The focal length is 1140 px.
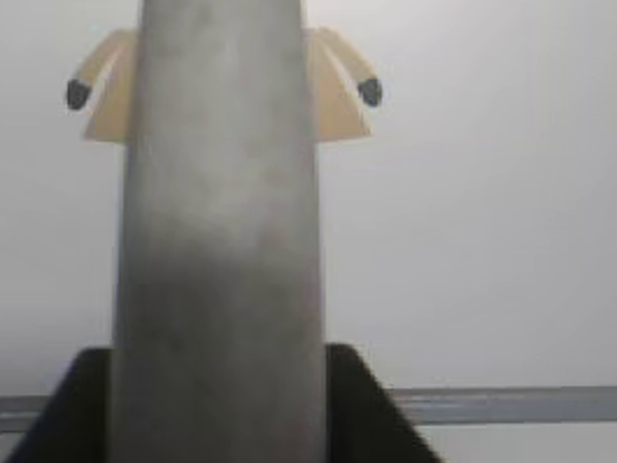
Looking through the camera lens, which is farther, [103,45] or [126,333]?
[103,45]

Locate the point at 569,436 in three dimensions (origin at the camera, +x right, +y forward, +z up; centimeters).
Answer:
(5.7, 25.9, -4.5)

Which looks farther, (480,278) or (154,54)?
(480,278)

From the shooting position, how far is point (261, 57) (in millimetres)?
93

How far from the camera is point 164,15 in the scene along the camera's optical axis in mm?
95

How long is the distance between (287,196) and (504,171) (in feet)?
0.540

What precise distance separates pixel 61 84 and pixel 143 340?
16.2 cm

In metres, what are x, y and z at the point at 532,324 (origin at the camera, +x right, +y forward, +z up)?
(0.048, 0.253, -0.020)

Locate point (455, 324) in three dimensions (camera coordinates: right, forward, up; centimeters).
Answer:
(3.2, 25.2, -2.0)

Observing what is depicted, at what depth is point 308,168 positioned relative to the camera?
0.315 ft

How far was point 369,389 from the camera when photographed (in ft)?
0.351

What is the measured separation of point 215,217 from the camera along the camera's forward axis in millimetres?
89

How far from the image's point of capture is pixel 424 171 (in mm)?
249

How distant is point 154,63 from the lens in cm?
9.4

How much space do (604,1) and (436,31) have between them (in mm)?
36

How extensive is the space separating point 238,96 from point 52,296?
0.532ft

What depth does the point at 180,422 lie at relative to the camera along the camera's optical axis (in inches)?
3.41

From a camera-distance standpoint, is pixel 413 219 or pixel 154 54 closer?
pixel 154 54

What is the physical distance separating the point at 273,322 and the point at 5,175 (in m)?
0.165

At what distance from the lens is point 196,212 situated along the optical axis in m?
0.089

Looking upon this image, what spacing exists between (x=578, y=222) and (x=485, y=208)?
0.067 feet
